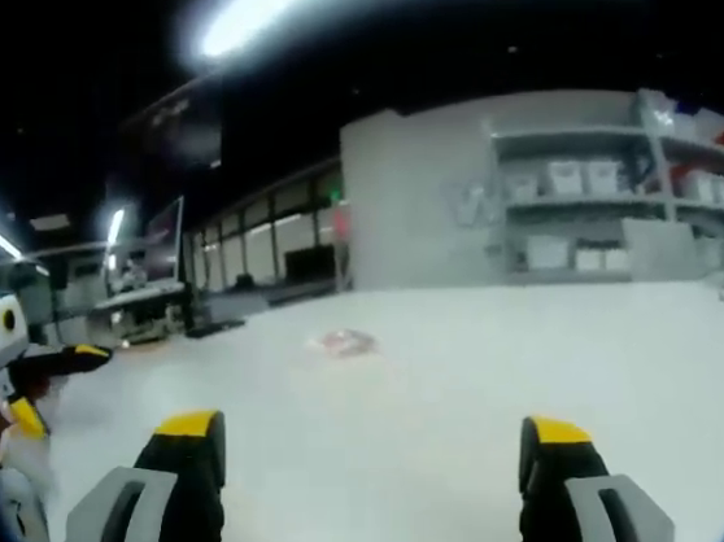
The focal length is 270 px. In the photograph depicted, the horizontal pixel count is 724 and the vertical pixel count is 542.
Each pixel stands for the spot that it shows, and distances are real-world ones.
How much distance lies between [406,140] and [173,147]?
288.9 cm

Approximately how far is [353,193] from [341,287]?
1.19 metres

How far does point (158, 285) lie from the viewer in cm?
58.3

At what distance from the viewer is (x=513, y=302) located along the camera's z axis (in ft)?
2.11

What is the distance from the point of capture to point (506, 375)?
0.25 meters

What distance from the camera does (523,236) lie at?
87.26 inches

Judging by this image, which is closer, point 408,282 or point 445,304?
point 445,304

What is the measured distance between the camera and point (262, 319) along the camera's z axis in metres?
0.80

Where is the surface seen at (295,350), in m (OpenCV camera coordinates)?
(-0.114, 0.135, 0.445)

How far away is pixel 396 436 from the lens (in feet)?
0.60

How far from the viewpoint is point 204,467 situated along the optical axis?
0.198 feet

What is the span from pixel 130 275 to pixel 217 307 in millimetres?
2357

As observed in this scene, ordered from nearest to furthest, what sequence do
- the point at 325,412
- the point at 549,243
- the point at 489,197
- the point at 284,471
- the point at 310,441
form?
the point at 284,471 → the point at 310,441 → the point at 325,412 → the point at 549,243 → the point at 489,197

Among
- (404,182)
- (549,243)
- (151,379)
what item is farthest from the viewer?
(404,182)

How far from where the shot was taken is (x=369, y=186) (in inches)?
128.22

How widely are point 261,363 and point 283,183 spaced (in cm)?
425.3

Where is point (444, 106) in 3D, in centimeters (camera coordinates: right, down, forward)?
(95.9, -196.6, 274.9)

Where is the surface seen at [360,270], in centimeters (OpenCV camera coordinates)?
(-2.2, -0.8, 334.4)

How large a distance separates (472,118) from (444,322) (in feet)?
9.74

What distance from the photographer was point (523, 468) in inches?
2.54

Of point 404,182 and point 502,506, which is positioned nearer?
point 502,506

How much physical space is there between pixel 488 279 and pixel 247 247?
12.699 ft

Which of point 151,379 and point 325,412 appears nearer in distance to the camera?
point 325,412
